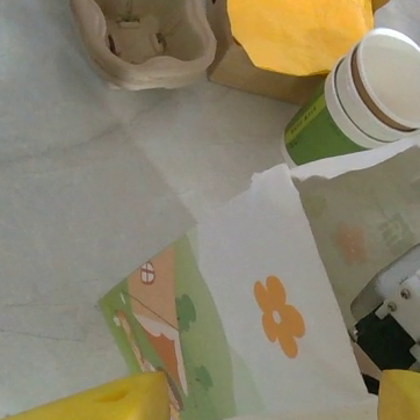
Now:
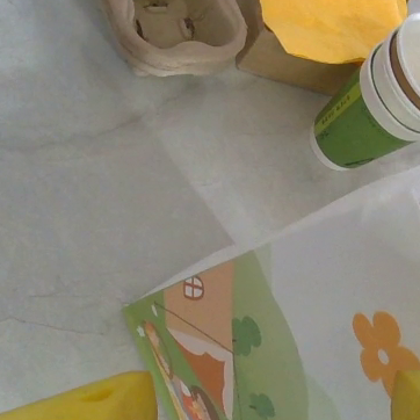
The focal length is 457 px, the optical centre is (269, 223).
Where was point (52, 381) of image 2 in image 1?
[30, 387]
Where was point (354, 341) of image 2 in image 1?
moved
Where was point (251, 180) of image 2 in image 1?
[223, 188]
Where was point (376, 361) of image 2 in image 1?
moved
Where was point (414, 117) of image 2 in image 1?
[375, 127]
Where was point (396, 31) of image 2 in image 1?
[357, 46]
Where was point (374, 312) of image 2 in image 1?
moved
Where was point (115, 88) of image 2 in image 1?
[89, 102]
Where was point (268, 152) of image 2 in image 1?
[240, 161]
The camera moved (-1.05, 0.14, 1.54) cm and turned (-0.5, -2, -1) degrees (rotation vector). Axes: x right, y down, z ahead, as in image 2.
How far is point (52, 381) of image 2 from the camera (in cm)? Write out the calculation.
Match in image 1: (30, 387)
Lens distortion: small
Corrected for the turn = (30, 387) rotated by (0.5, 2, 1) degrees = (48, 376)
Parallax in y = 376 - 381 = -5 px, too small to triangulate
Estimated depth: about 29.2 cm
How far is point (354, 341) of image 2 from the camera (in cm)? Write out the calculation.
Match in image 1: it moved, so can't triangulate
Estimated depth: about 12.6 cm
